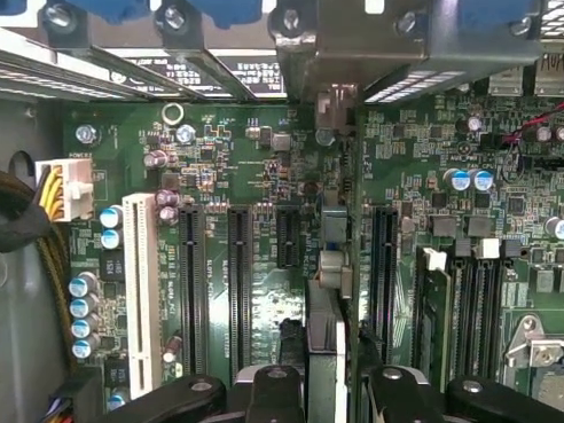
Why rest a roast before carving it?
Resting lets the juices settle so that less is lost when the meat is cut.
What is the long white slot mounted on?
The long white slot is mounted on the green circuit board.
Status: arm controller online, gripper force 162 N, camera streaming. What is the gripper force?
The gripper force is 162 N.
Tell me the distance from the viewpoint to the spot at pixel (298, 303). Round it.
0.20m
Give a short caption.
A robot gripper reaches into an open computer case above a green circuit board.
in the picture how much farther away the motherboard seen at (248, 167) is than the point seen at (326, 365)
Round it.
0.07m
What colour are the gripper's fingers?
The gripper's fingers are black.
